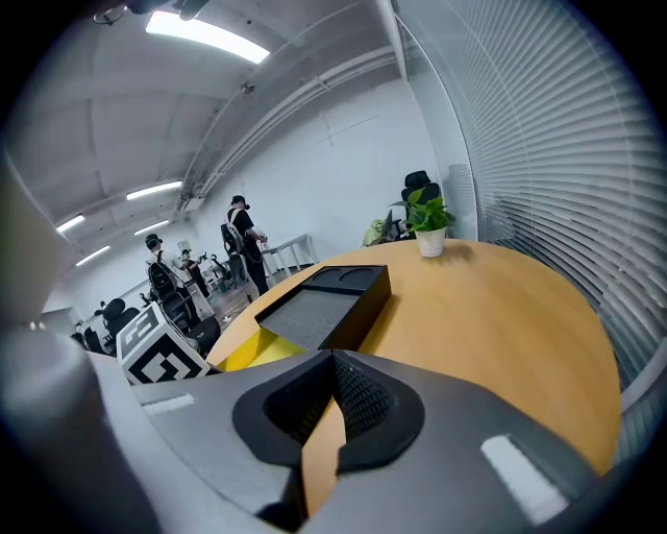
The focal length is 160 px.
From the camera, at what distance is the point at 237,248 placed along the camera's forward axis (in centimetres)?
190.3

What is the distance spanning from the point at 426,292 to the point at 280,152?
11.181 ft

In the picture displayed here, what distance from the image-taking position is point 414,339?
0.793ft

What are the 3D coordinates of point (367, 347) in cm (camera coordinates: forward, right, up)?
(26.2, 6.0, -14.2)

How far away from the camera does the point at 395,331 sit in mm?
274

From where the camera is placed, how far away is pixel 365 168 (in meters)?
2.132

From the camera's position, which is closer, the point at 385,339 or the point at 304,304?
the point at 385,339

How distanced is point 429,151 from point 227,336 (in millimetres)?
2698

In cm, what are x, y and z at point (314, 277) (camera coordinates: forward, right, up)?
(42.9, -5.4, -2.6)

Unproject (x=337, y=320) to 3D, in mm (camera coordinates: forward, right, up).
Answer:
(262, 6, -90)

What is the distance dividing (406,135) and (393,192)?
2.777 ft

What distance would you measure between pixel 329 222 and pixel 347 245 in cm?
53.3

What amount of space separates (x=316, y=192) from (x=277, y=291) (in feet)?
8.139

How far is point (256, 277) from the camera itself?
213.6cm

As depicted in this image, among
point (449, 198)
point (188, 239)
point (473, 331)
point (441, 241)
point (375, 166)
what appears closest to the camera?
point (473, 331)

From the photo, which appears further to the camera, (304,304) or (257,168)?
(257,168)

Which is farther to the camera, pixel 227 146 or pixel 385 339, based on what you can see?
pixel 227 146

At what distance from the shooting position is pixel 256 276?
2131mm

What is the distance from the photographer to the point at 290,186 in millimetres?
2792

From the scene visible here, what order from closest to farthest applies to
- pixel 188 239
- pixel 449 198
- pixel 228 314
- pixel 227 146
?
pixel 449 198 < pixel 228 314 < pixel 227 146 < pixel 188 239

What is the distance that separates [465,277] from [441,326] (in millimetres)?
190

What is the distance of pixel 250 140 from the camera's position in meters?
2.141

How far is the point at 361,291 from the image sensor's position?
305 millimetres
